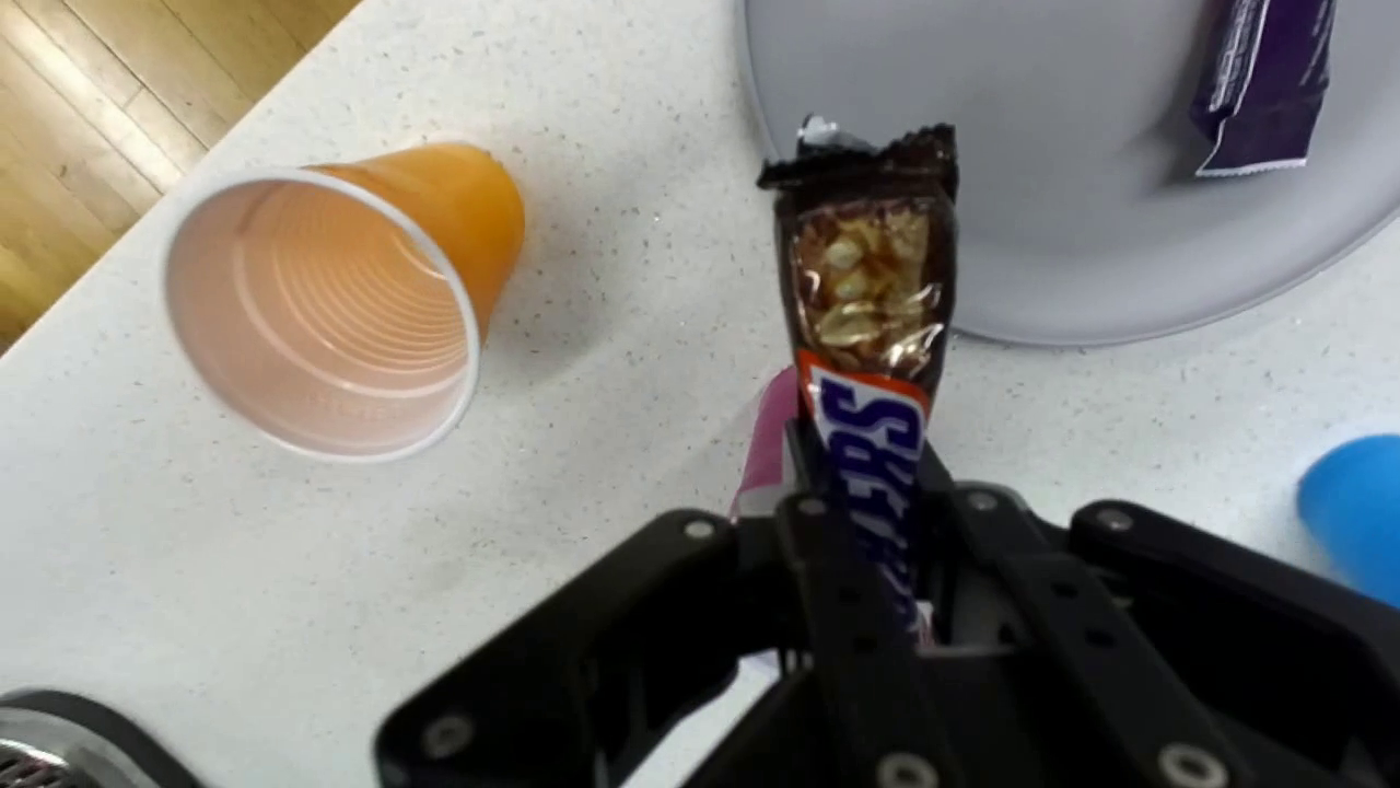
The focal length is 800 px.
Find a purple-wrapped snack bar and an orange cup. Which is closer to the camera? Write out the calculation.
Purple-wrapped snack bar: at (1256, 105), depth ≈ 26.3 cm
Orange cup: at (342, 261), depth ≈ 29.8 cm
Compare the depths: 26.3 < 29.8
Closer: purple-wrapped snack bar
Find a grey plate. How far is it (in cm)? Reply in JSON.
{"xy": [1120, 253], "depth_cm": 31.6}
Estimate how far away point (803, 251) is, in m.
0.140
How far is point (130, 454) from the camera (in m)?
0.403
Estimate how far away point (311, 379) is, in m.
0.267
